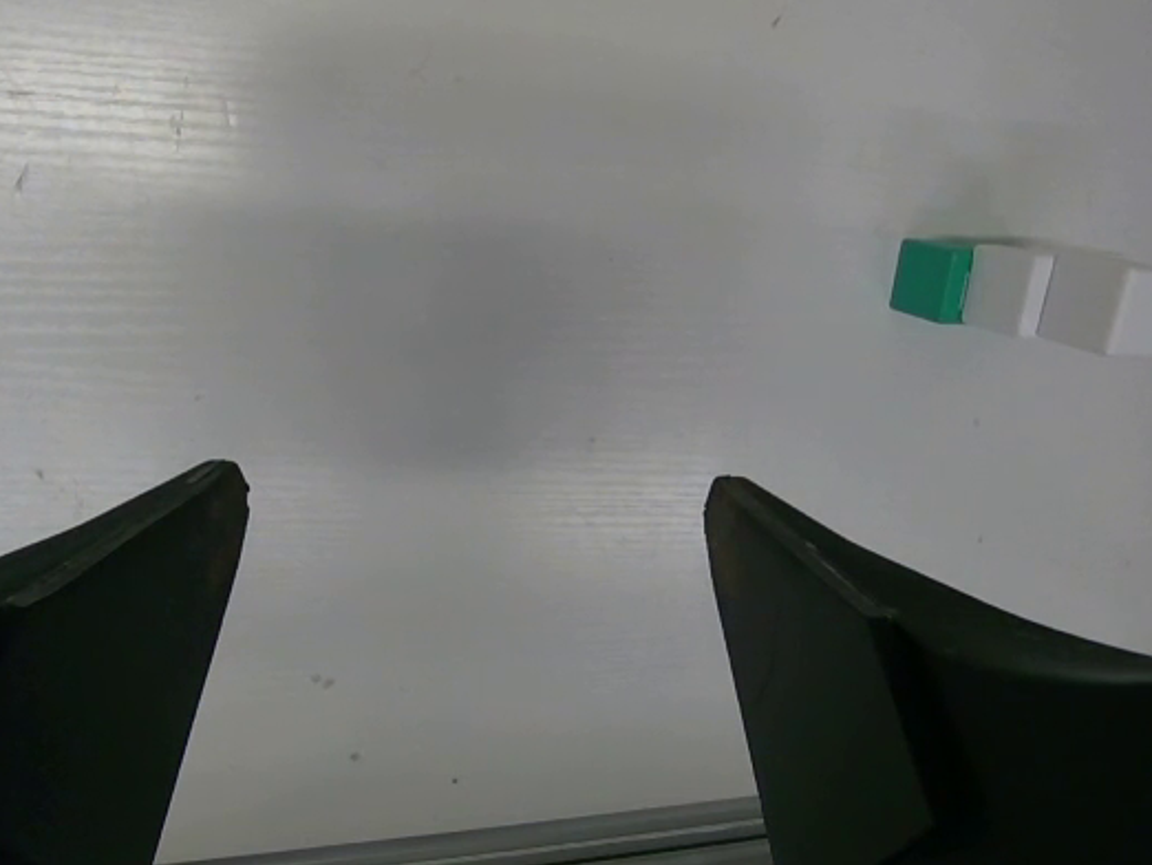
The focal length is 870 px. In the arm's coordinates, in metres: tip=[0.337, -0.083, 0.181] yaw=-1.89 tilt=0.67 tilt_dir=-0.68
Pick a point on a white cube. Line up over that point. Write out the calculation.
White cube: pixel (1080, 303)
Where the gripper would land: (363, 321)
Offset right in the image ≈ 0.235 m
Offset up in the image ≈ 0.009 m
Image right, in the arm's axes = (cos(yaw), sin(yaw)) = (cos(-1.89), sin(-1.89)) = (-0.314, -0.949)
Image up, in the arm's axes = (-sin(yaw), cos(yaw)) = (0.949, -0.314)
Move = offset right × image right + offset up × image up = 0.235 × (-0.314, -0.949) + 0.009 × (0.949, -0.314) = (-0.065, -0.226) m
Goal = tip + move = (0.337, -0.083) + (-0.065, -0.226) = (0.272, -0.309) m
Length of the move = √((-0.065)² + (-0.226)²) = 0.235 m
Lined up already (within 0.02 m)? 0.235 ≥ 0.02, so no
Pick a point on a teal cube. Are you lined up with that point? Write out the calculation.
Teal cube: pixel (932, 279)
Where the gripper would land: (363, 321)
Offset right in the image ≈ 0.220 m
Offset up in the image ≈ 0.011 m
Image right, in the arm's axes = (cos(yaw), sin(yaw)) = (cos(-1.89), sin(-1.89)) = (-0.314, -0.949)
Image up, in the arm's axes = (-sin(yaw), cos(yaw)) = (0.949, -0.314)
Move = offset right × image right + offset up × image up = 0.220 × (-0.314, -0.949) + 0.011 × (0.949, -0.314) = (-0.059, -0.212) m
Goal = tip + move = (0.337, -0.083) + (-0.059, -0.212) = (0.278, -0.295) m
Length of the move = √((-0.059)² + (-0.212)²) = 0.220 m
Lined up (within 0.02 m)? 0.220 ≥ 0.02, so no
